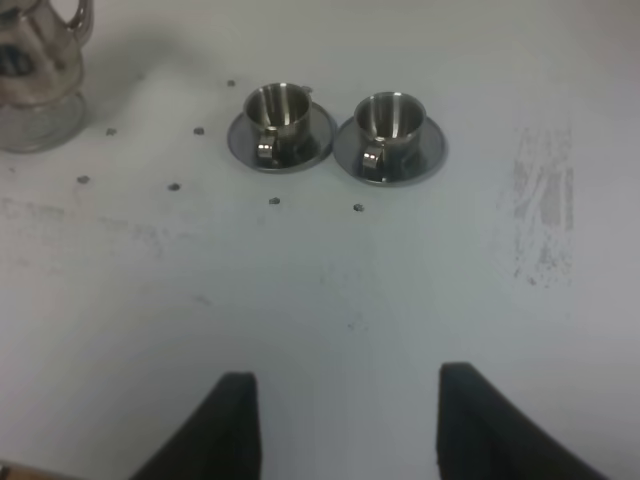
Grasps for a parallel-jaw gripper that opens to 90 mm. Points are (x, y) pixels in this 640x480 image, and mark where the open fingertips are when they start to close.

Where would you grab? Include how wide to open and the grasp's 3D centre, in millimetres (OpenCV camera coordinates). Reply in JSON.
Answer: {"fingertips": [[229, 142], [327, 128]], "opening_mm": 85, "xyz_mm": [-38, -92, 528]}

